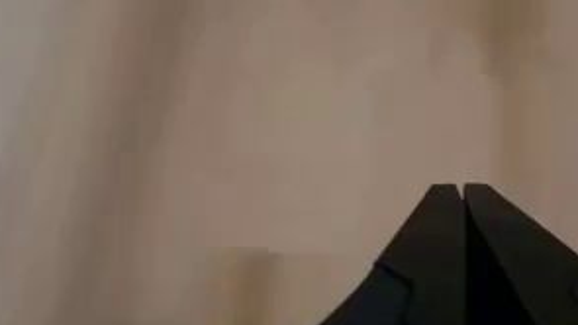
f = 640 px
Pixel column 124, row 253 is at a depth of 21.5 cm.
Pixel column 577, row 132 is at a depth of 20.0 cm.
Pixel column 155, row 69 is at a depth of 23.8 cm.
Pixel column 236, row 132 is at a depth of 22.3 cm.
